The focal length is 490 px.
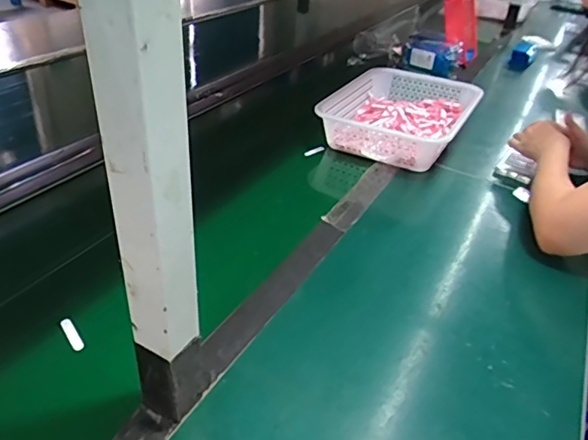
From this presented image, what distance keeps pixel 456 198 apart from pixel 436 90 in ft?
1.327

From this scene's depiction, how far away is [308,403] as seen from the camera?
505mm

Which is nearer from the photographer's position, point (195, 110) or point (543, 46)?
point (195, 110)

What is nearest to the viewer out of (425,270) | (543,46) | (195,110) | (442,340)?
(442,340)

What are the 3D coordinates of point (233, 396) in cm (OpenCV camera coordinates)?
(-6.2, 18.1, 49.9)

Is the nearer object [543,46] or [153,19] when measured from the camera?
[153,19]

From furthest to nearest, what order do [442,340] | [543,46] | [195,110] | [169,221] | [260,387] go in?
[543,46] > [195,110] > [442,340] > [260,387] > [169,221]

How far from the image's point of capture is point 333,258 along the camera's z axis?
2.289 ft

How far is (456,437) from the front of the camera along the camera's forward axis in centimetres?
49.1

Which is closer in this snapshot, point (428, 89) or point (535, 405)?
point (535, 405)

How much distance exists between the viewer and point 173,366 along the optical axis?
0.420 m

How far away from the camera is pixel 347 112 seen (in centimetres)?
104.5

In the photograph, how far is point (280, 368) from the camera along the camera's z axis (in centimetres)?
53.5

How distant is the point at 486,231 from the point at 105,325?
580 mm

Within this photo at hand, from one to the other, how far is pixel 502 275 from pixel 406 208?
209 millimetres

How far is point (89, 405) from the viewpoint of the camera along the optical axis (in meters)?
0.492

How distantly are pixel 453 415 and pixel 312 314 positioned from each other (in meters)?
0.191

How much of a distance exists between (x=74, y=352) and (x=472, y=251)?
561 mm

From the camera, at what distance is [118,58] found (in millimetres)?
276

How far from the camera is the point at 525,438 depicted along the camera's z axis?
497 mm

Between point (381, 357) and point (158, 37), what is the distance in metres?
0.422

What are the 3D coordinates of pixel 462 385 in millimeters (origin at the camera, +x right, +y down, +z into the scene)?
(188, 185, 545)

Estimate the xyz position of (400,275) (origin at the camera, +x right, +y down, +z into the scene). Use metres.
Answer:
(0.150, 0.078, 0.687)
